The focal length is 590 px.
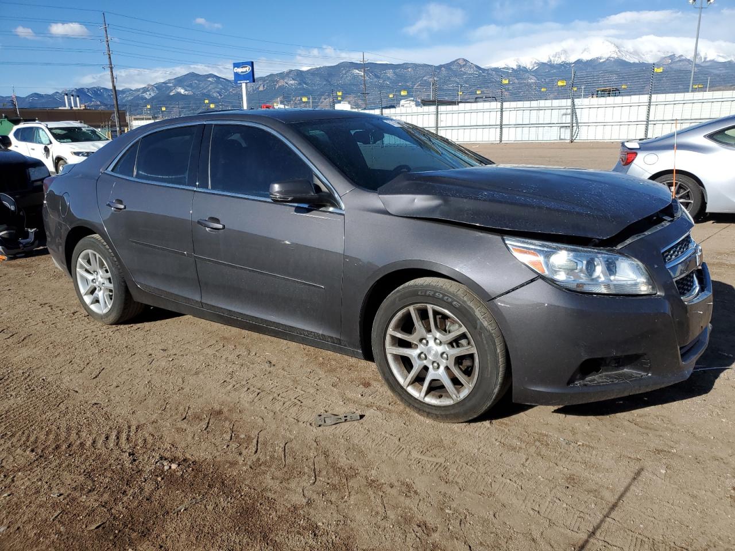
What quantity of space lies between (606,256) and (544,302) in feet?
1.20

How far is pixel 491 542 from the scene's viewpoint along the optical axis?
2.25m

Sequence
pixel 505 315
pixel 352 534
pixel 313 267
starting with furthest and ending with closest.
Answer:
pixel 313 267, pixel 505 315, pixel 352 534

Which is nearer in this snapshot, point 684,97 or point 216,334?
point 216,334

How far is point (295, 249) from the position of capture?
3424 millimetres

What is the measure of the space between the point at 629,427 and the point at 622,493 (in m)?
0.59

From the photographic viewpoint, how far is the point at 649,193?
10.8 feet

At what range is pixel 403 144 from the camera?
408cm

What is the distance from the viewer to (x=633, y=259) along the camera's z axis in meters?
2.75

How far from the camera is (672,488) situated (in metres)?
2.53

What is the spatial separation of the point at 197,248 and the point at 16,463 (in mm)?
1608

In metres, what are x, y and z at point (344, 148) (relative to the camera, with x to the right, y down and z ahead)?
(-0.14, -0.79, 3.67)

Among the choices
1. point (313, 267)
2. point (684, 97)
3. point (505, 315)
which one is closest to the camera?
point (505, 315)

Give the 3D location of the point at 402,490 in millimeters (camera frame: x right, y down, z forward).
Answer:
(154, 937, 2586)

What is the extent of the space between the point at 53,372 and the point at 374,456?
7.88ft

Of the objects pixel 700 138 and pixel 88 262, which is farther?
pixel 700 138

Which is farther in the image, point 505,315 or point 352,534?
point 505,315

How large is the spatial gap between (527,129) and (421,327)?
2654 cm

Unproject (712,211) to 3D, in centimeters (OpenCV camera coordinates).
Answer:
(445, -83, 766)

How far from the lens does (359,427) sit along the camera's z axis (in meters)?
3.11

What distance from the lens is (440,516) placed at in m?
2.41

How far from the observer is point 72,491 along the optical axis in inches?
104

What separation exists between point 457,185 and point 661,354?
1.31 m
